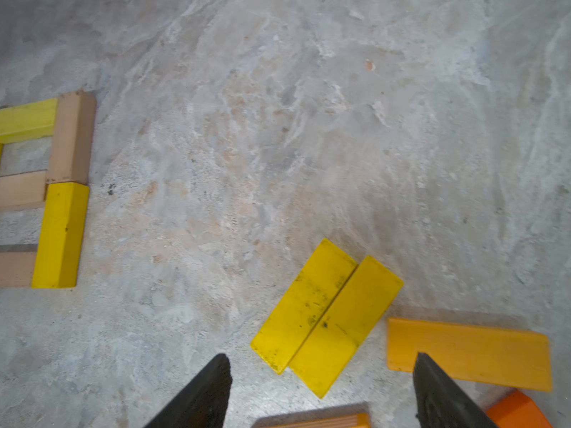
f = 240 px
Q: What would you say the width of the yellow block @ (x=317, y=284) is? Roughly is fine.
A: 0.03 m
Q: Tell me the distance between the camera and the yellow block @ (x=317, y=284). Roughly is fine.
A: 0.17 m
